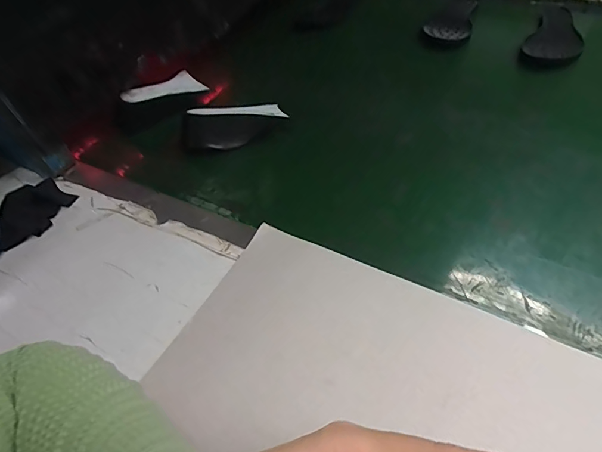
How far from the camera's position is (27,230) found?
1.564 ft

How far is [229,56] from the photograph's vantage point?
0.744 meters

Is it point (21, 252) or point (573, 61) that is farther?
point (573, 61)

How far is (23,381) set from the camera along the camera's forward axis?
0.247m

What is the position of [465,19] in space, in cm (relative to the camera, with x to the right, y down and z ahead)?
(32.0, -40.2, 77.9)

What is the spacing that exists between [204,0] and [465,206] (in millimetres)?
535

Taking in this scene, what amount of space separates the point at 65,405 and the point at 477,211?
0.421 meters

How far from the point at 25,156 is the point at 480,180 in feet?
2.046

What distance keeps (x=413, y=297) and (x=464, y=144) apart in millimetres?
271

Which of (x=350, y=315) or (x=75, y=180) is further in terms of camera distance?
(x=75, y=180)

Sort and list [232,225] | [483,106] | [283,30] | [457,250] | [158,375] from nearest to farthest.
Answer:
[158,375] < [457,250] < [232,225] < [483,106] < [283,30]

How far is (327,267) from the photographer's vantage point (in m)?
0.389

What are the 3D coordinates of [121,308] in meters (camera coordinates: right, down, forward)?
(-0.177, 0.082, 0.395)

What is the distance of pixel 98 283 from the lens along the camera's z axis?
1.368 ft

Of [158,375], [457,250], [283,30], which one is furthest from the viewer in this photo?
[283,30]

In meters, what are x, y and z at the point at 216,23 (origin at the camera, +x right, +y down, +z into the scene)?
(-0.145, -0.348, 0.687)

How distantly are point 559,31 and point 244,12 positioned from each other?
565 millimetres

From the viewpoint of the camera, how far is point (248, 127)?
0.578 meters

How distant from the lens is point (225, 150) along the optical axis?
22.98 inches

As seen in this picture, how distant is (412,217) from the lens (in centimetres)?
45.7

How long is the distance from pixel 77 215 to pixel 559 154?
0.618 meters

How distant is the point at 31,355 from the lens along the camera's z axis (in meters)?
0.266

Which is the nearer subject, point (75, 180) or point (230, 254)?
point (230, 254)
